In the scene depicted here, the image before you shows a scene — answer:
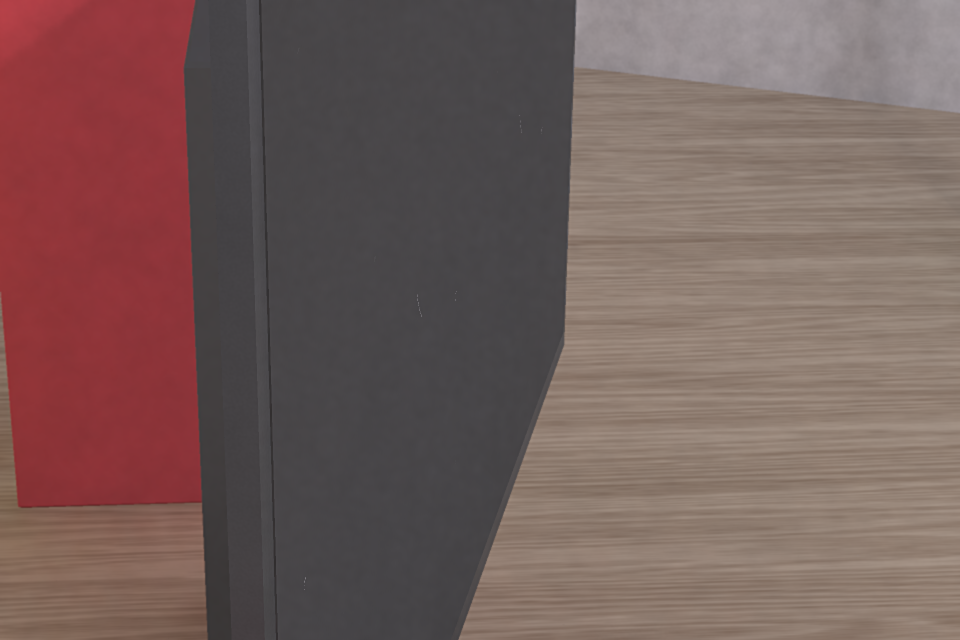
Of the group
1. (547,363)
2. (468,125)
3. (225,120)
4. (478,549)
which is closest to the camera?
(225,120)

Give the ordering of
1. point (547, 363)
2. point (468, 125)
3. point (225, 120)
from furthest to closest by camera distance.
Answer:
point (547, 363)
point (468, 125)
point (225, 120)

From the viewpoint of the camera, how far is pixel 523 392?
85.9cm

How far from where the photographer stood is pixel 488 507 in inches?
30.82

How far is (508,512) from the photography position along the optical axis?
2413 mm

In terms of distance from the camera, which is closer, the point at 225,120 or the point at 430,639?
the point at 225,120

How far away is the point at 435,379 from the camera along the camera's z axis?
64.1 cm

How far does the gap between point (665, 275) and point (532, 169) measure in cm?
237.2

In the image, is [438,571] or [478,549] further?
[478,549]

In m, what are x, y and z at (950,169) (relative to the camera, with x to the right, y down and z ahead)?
(0.902, -0.289, 3.738)

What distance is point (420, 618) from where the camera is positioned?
0.650m

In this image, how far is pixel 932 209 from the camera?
11.535 ft

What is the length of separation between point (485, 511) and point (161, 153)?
1.538 m

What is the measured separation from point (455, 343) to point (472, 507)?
9.3 cm

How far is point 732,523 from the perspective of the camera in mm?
2396

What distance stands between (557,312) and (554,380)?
1831 mm

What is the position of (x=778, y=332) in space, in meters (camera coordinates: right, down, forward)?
(0.454, 0.019, 2.967)

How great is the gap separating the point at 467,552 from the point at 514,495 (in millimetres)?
1723

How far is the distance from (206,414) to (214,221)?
6.77 inches

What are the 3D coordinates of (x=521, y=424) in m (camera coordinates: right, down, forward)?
(0.018, 0.046, 0.861)

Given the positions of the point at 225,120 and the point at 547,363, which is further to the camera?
the point at 547,363

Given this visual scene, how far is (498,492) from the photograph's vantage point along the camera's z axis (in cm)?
80.8

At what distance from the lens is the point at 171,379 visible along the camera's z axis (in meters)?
2.352
